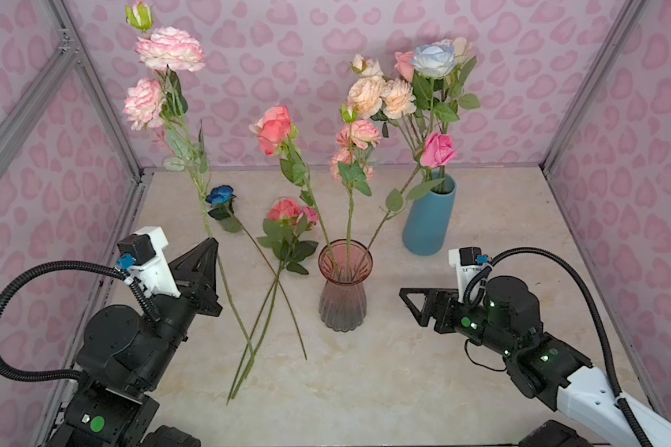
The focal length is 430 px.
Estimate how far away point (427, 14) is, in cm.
94.4
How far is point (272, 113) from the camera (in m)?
0.699
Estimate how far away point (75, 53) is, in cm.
94.7
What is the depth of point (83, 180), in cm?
102.7
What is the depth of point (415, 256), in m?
1.043
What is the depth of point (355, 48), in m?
0.993
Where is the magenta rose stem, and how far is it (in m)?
(437, 150), 0.649 m
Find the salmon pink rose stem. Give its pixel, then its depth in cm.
(275, 130), 70.0 cm
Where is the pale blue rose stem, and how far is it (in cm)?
(434, 61), 73.1 cm
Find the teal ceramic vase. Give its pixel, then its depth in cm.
(427, 222), 100.7 cm
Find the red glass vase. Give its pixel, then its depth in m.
(345, 264), 0.828 m
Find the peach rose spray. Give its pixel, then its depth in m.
(372, 93), 0.733 m
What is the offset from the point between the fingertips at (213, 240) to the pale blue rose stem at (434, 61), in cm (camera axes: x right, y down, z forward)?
34.9, -29.5, 10.0
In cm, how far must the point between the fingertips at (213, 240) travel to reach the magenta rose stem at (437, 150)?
35.8
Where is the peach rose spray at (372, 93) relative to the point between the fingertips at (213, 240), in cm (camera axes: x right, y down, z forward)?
24.5, -24.1, 10.3
